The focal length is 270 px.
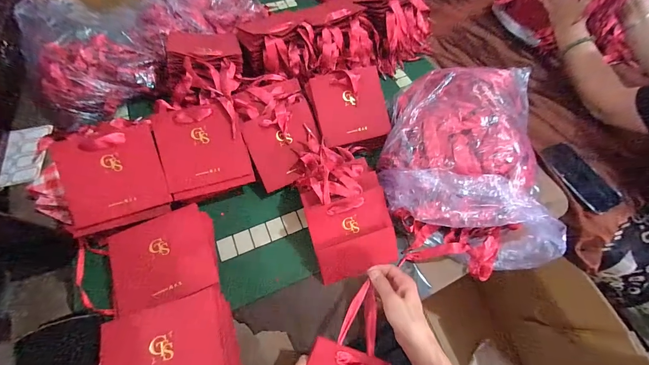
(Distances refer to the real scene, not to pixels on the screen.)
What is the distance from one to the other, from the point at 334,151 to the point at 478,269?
32.7cm

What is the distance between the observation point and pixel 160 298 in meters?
0.40

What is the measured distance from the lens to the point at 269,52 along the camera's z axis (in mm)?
571

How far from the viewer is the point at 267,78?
55.9 centimetres

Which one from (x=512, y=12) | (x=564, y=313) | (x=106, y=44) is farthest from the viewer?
(x=512, y=12)

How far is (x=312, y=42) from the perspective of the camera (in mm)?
597

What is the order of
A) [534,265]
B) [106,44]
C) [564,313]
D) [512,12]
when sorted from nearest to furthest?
[534,265] < [106,44] < [564,313] < [512,12]

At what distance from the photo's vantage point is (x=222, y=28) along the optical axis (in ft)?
2.18

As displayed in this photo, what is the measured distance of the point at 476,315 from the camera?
0.90 meters

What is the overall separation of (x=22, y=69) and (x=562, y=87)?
1224mm

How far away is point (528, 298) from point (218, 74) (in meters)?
0.96

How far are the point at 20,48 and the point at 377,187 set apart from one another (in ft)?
2.41

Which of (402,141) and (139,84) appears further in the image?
(139,84)

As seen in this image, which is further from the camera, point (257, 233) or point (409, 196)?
point (257, 233)

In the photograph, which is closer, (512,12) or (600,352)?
(600,352)

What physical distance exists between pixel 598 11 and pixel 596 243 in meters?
0.56

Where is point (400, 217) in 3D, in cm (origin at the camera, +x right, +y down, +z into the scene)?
(13.7, 6.2, 49.1)

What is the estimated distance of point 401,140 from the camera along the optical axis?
0.48 metres

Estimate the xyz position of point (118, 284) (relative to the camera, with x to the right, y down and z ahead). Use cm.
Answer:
(-29.6, 14.7, 39.1)

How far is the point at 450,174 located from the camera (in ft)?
1.42

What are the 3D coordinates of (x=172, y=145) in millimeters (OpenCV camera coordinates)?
(-259, -64, 466)

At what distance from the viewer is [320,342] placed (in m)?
0.36

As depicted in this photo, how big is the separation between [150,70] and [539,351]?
119.6cm
